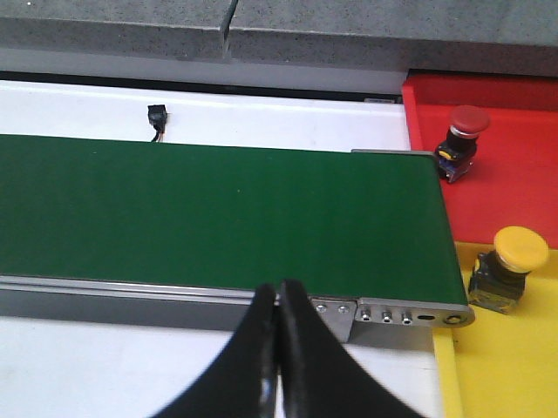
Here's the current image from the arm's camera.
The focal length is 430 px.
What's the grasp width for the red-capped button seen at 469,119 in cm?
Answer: roughly 3.6 centimeters
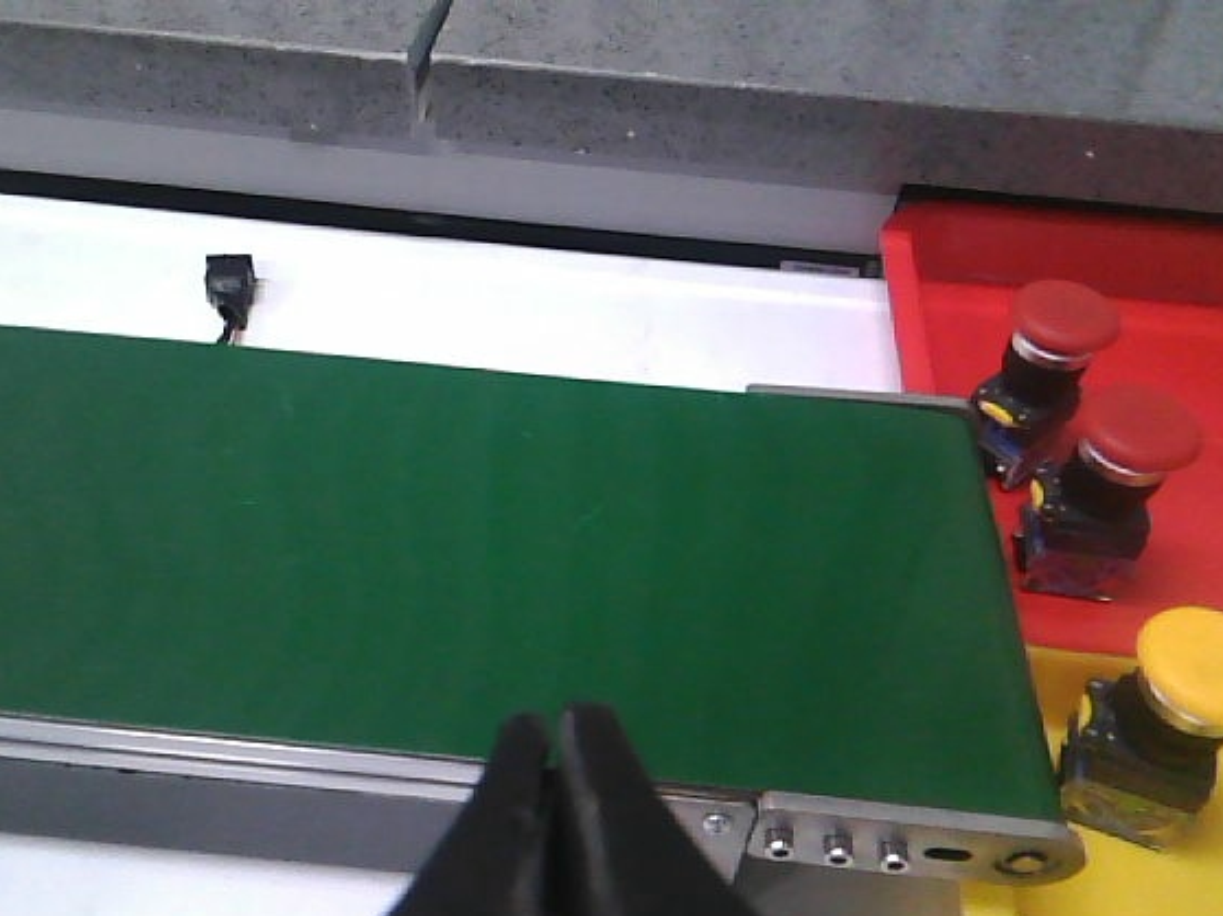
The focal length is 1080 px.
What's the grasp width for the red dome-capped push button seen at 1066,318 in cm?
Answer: roughly 3.6 centimeters
